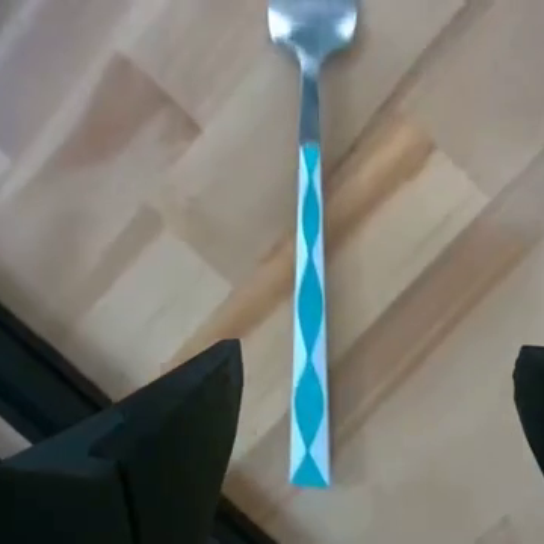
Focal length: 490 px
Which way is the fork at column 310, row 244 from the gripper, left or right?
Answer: The fork at column 310, row 244? left.
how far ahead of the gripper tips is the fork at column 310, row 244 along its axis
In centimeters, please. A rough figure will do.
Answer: That'd be 6 cm.
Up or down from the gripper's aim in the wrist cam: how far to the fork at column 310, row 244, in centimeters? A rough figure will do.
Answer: It's 1 cm up.
